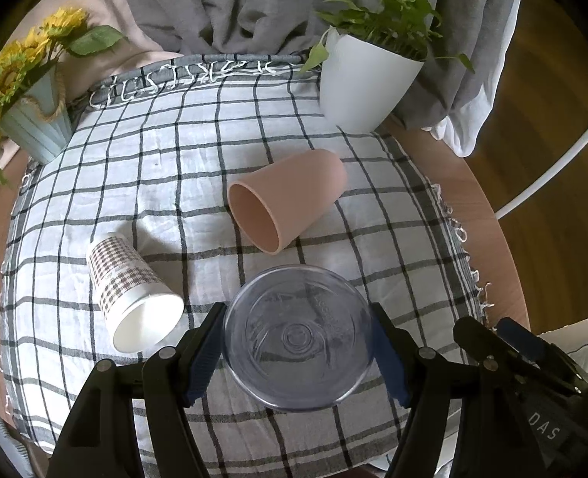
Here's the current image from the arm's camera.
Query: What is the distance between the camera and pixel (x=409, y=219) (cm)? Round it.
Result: ~28 centimeters
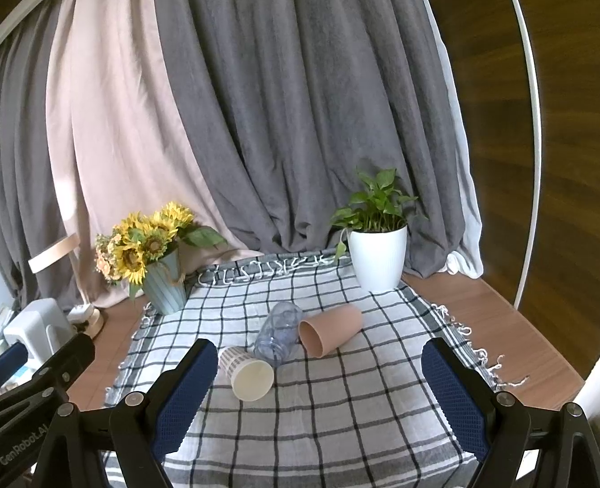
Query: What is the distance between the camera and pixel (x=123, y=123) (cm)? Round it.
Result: ~61 centimeters
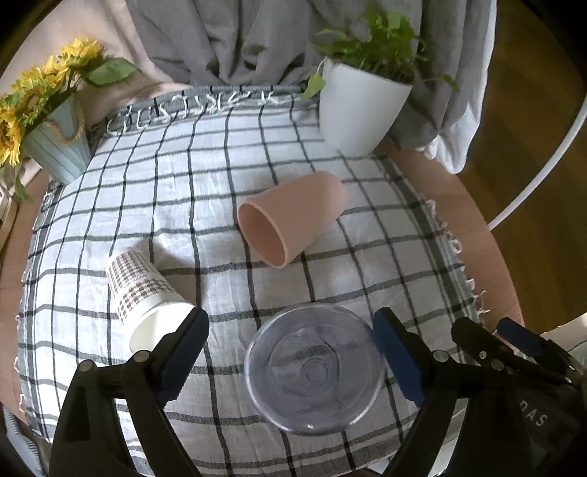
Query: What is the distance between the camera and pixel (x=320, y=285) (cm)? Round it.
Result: ~24 centimeters
